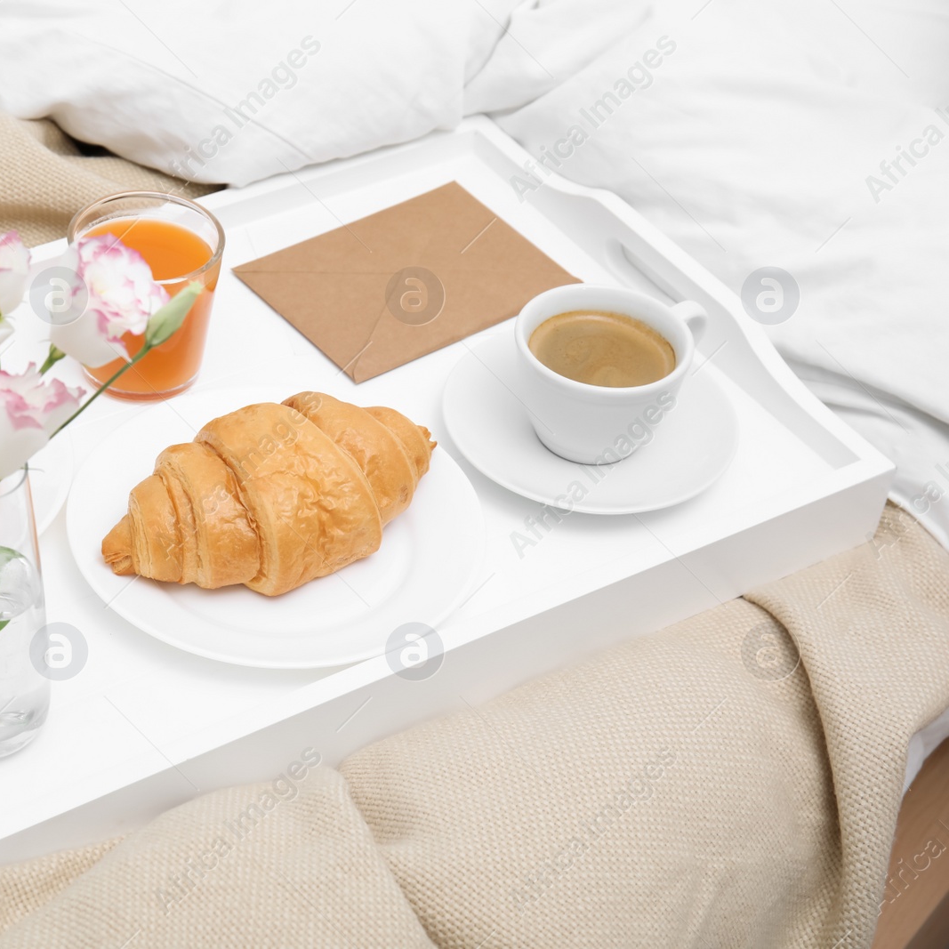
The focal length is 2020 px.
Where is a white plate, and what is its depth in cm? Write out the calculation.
Location: (308, 611)
Edge pixels: (66, 519), (472, 591)
Size in the image = √((472 - 66)² + (591 - 519)²) = 412 px
Real size ≈ 18.1 cm
Depth = focal length · real size / size in the image = 2020 · 18.1 / 412 = 88.7 cm
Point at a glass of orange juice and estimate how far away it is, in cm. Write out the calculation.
Location: (172, 269)
Edge pixels: (156, 191), (165, 398)
Size in the image = √((165 - 156)² + (398 - 191)²) = 207 px
Real size ≈ 10.1 cm
Depth = focal length · real size / size in the image = 2020 · 10.1 / 207 = 98.6 cm
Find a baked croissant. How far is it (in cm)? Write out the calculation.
Location: (270, 495)
Edge pixels: (102, 552), (433, 441)
Size in the image = √((433 - 102)² + (552 - 441)²) = 349 px
Real size ≈ 14.9 cm
Depth = focal length · real size / size in the image = 2020 · 14.9 / 349 = 86.2 cm
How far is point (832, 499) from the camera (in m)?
0.94
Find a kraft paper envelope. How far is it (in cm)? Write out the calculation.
Location: (405, 279)
Edge pixels: (268, 301), (547, 256)
Size in the image = √((547 - 268)² + (301 - 256)²) = 283 px
Real size ≈ 14.8 cm
Depth = focal length · real size / size in the image = 2020 · 14.8 / 283 = 105.6 cm
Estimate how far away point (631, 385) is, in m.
0.94
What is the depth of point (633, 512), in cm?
93.0
